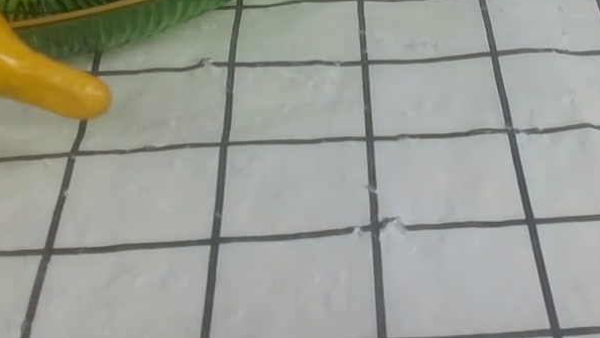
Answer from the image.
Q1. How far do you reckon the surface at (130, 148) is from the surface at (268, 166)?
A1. Just about 4.9cm.

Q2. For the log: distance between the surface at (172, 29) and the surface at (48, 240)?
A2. Estimated: 10.8cm.

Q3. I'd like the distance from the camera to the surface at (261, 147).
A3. Looks like 31.8cm.

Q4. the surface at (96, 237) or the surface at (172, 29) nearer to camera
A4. The surface at (96, 237) sits closer.

